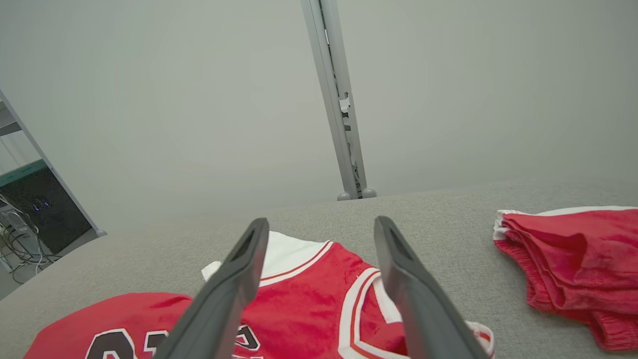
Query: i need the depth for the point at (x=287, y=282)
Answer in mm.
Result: 277 millimeters
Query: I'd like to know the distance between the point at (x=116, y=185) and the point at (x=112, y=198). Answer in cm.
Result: 6.4 centimeters
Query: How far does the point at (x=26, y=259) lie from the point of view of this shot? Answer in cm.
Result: 117.3 centimeters
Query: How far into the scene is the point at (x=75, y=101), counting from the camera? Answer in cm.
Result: 74.2 centimeters
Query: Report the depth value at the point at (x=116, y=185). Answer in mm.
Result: 858 millimeters
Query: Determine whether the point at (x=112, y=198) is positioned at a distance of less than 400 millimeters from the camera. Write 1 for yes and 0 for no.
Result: 0
